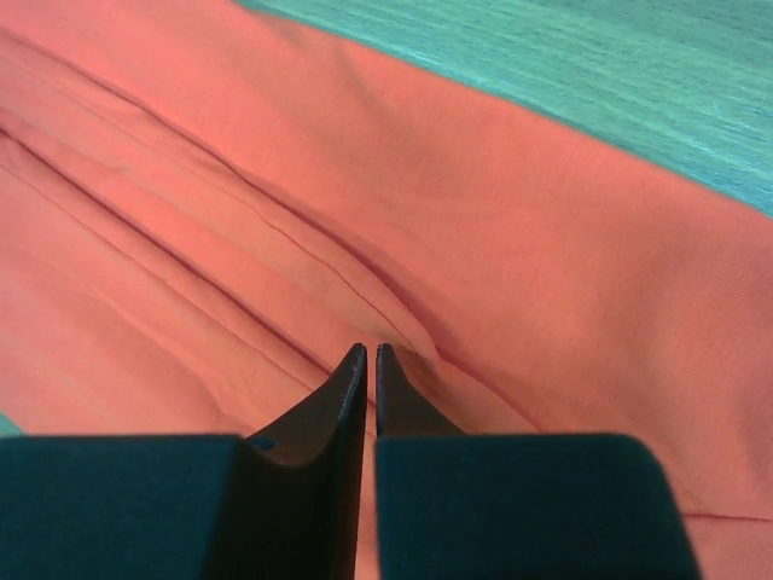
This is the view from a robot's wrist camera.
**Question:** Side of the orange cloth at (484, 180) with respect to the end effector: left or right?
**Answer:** Right

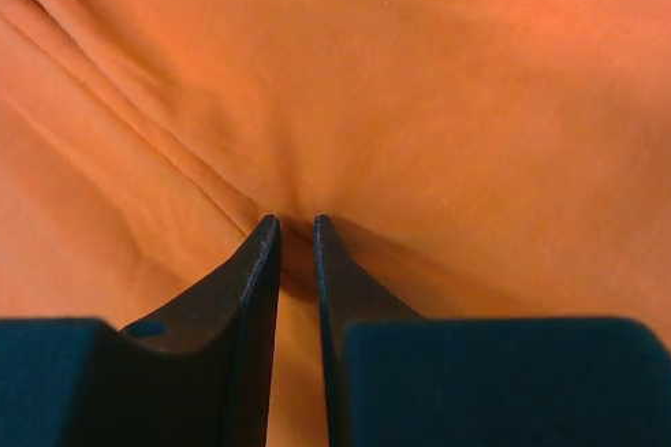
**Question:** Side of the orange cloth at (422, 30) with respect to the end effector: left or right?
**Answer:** Right

